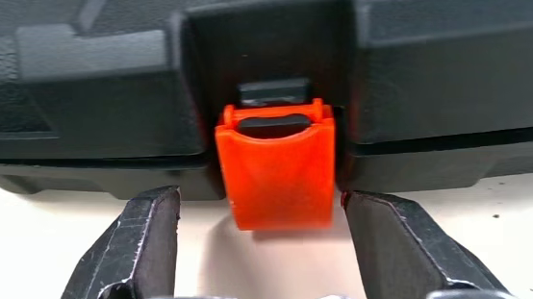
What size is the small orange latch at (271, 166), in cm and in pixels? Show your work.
Real span ≈ 2.6 cm
Endpoints: (221, 170), (335, 162)
Span in pixels = sqrt((335 - 221)^2 + (170 - 162)^2) = 114 px
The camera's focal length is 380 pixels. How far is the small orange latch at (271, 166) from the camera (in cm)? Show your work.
Distance = focal length * real span / span in pixels = 380 * 2.6 / 114 = 8.7 cm
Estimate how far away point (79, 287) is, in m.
0.06
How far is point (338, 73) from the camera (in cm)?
8.1
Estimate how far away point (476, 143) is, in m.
0.08
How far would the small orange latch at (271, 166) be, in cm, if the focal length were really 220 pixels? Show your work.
Distance = focal length * real span / span in pixels = 220 * 2.6 / 114 = 5.0 cm
